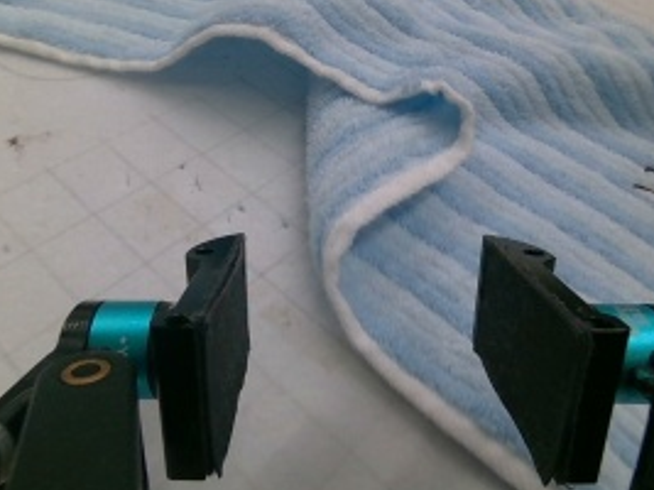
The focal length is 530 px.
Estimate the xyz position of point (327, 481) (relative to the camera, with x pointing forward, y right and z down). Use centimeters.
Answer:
(11.3, 0.0, 5.1)

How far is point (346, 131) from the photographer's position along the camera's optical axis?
180 millimetres

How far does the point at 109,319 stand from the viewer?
7.6 cm

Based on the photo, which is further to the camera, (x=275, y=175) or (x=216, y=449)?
(x=275, y=175)

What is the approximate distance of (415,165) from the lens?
17.1 cm

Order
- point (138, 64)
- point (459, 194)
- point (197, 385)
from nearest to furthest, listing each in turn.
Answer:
1. point (197, 385)
2. point (459, 194)
3. point (138, 64)

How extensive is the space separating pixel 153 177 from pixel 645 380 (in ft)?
0.45

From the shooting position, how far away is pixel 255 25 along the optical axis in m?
0.19

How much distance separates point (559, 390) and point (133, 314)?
6.2cm

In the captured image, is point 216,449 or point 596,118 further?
point 596,118

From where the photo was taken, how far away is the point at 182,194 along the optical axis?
16.0cm

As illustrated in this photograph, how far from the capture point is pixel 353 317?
0.14 meters

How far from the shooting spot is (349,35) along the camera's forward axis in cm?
20.9

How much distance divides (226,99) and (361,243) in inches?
3.15

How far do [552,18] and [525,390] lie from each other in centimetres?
22.6

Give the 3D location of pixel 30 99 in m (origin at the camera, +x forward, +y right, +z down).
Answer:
(0.178, -0.101, -0.050)

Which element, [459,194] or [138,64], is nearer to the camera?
[459,194]

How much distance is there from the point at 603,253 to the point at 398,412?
0.300 feet

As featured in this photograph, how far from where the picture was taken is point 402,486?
11.5cm

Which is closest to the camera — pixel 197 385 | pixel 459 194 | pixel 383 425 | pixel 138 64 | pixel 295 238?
pixel 197 385

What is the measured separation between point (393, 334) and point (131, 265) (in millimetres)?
72

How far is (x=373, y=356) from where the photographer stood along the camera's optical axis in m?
0.13

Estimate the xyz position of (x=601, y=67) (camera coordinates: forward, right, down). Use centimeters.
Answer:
(21.4, 10.9, -7.0)
